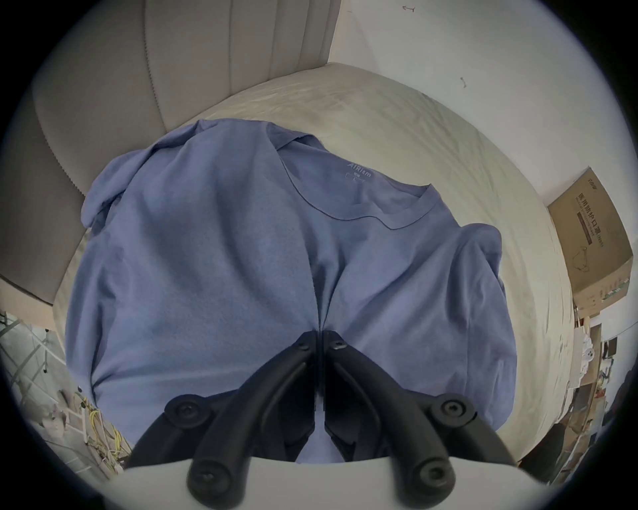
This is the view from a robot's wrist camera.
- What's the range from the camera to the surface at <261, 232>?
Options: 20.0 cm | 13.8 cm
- 13.8 cm
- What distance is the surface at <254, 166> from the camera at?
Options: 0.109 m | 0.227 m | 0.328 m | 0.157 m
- 0.157 m
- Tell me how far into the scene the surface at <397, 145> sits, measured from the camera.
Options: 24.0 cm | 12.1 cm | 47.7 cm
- 24.0 cm
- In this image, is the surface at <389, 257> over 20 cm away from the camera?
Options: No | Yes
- No
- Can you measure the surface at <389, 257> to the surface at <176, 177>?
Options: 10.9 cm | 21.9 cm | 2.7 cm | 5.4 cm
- 21.9 cm
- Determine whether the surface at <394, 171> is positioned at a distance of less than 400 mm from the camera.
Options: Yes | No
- Yes
